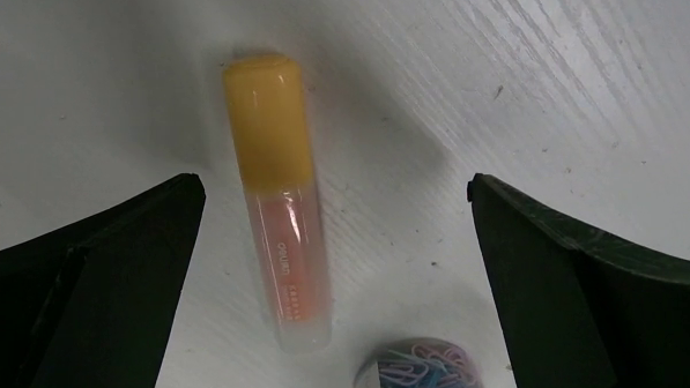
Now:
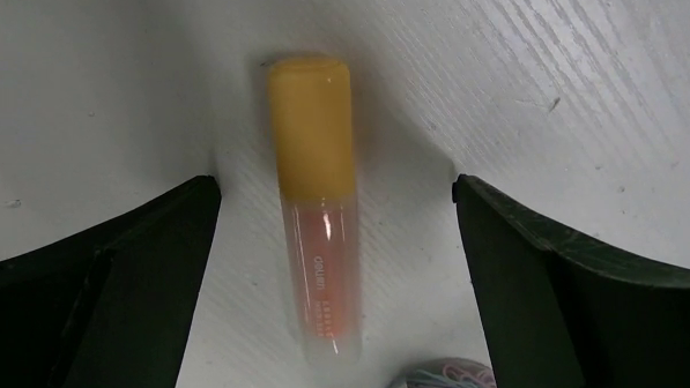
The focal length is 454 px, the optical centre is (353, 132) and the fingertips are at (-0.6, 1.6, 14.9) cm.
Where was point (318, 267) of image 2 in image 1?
[282, 253]
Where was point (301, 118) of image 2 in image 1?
[256, 113]
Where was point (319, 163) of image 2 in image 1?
[276, 155]
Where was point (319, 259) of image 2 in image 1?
[283, 245]
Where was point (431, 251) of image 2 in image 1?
[394, 235]
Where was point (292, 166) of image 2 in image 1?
[251, 160]
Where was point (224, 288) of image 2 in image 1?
[199, 278]
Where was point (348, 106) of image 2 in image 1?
[301, 101]
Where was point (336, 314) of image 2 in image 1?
[303, 298]
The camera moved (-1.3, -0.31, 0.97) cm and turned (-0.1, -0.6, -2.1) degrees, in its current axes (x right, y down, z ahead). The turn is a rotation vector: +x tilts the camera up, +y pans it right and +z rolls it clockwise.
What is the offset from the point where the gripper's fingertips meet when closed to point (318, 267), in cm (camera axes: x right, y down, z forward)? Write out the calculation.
Same point in image 1: (282, 253)
Lens distortion: small
Corrected for the turn = (282, 253) rotated by (0.1, 0.6, 2.1) degrees = (283, 249)
Parallax in x = 283 − 318 = -35 px
Pixels from centre = 283 − 353 = -70 px
Depth = (focal length × move right − pixels from centre × move ahead) / parallax = (454 × (-1.3) − (-70) × 0.97) / (-35) = (-590.2 − (-67.9)) / (-35) = -522.3 / (-35) = 14.9 cm
Right of the camera = (x − centre x) × depth / focal length = (318 − 353) × 14.9 / 454 = -1.1 cm
Down from the camera = (y − centre y) × depth / focal length = (267 − 132) × 14.9 / 454 = 4.4 cm
Offset = (right, down, depth) − fingertips = (-1.1, 4.4, 14.9) − (-0.6, 1.6, 14.9) = (-0.5, 2.8, 0.0) cm
Would closing now pinch that exact spot? maybe
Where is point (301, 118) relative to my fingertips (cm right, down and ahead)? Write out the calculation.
Same point in image 1: (256, 113)
Lens distortion: small
Corrected for the turn = (256, 113) rotated by (0.1, 0.6, 2.1) degrees = (262, 109)
Parallax in x = 262 − 301 = -39 px
Pixels from centre = 262 − 353 = -91 px
Depth = (focal length × move right − pixels from centre × move ahead) / parallax = (454 × (-1.3) − (-91) × 0.97) / (-39) = (-590.2 − (-88.27)) / (-39) = -501.93 / (-39) = 12.9 cm
Right of the camera = (x − centre x) × depth / focal length = (301 − 353) × 12.9 / 454 = -1.5 cm
Down from the camera = (y − centre y) × depth / focal length = (118 − 132) × 12.9 / 454 = -0.4 cm
Offset = (right, down, depth) − fingertips = (-1.5, -0.4, 12.9) − (-0.6, 1.6, 14.9) = (-0.9, -2.0, -2.0) cm
Would closing now pinch that exact spot? no
